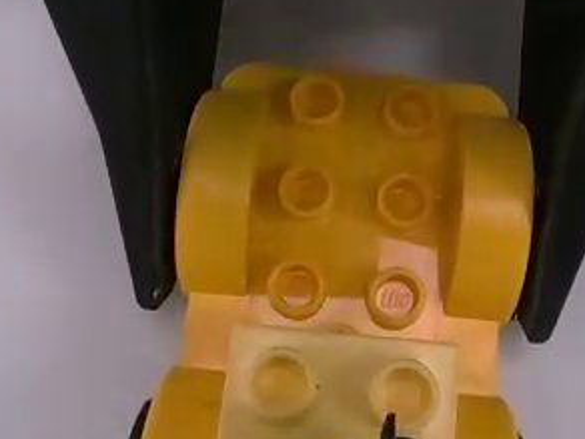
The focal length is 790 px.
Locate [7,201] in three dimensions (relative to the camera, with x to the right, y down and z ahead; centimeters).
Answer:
(-5.4, -0.3, 15.2)

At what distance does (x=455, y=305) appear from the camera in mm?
123

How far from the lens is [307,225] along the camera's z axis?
12.6cm

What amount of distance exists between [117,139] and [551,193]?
65 millimetres

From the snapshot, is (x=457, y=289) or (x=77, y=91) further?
(x=77, y=91)

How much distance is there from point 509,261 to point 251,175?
0.042m

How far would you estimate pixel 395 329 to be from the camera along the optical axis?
0.123m

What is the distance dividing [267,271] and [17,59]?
0.073 metres

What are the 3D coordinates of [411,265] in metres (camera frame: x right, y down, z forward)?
(0.019, 0.007, 0.125)

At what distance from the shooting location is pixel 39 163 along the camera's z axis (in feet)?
0.505

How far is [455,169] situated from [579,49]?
0.027 metres

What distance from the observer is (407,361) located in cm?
10.3

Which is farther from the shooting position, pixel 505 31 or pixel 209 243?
pixel 505 31

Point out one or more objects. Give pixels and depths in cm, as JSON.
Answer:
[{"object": "pale yellow block", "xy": [329, 409], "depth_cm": 10.3}]

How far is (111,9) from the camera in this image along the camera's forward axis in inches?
4.18

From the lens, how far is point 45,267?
0.149m

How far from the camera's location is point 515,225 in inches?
4.61

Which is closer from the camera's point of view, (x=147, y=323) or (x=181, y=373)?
(x=181, y=373)
